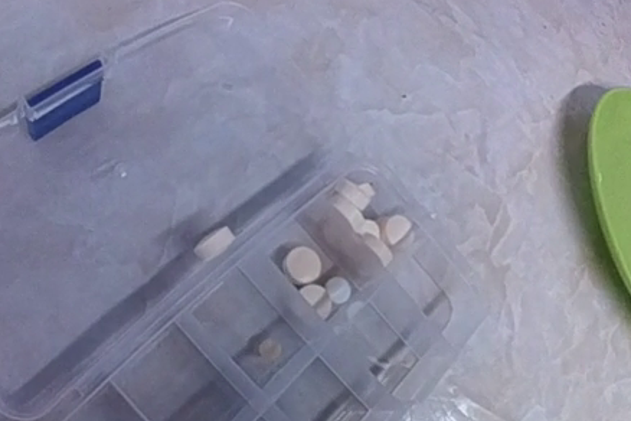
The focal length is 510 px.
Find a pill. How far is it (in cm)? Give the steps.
Position in the image: (301, 263)
Opposite edges: (284, 265), (320, 265)
Apparent size = 320 - 284 = 36 px
Actual size: about 1.1 cm
Depth = focal length * actual size / apparent size = 510 * 1.1 / 36 = 15.6 cm
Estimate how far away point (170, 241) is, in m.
0.14
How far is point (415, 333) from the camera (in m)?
0.17
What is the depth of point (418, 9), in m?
0.21
